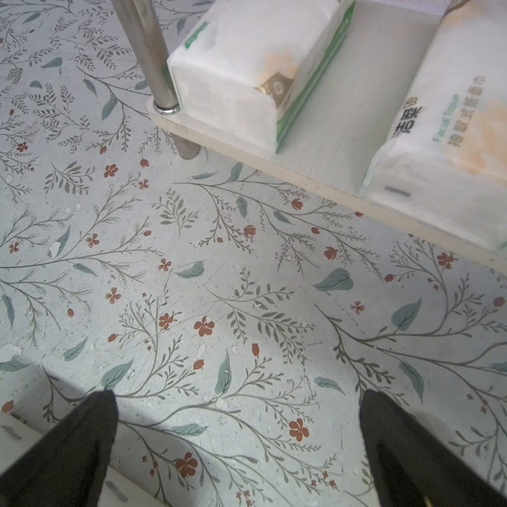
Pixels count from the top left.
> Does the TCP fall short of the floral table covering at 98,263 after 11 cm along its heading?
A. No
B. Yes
B. Yes
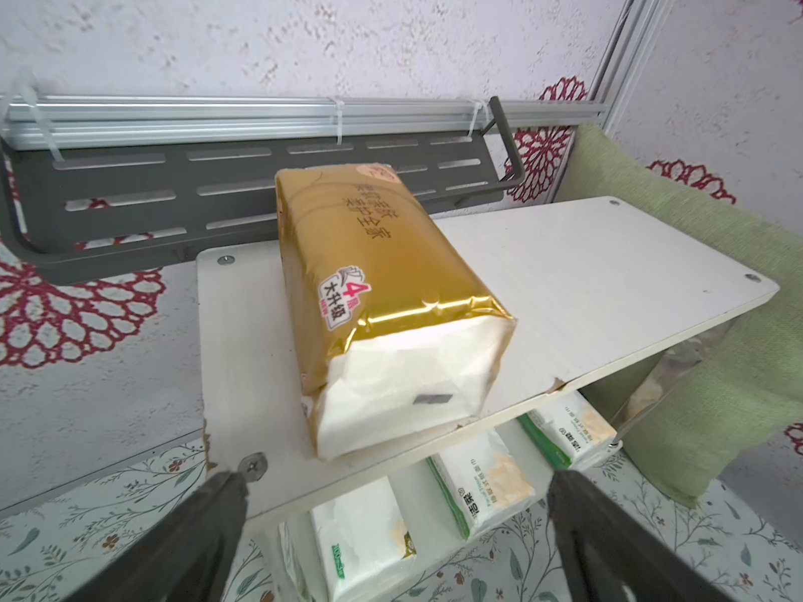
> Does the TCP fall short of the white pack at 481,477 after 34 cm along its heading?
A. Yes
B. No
B. No
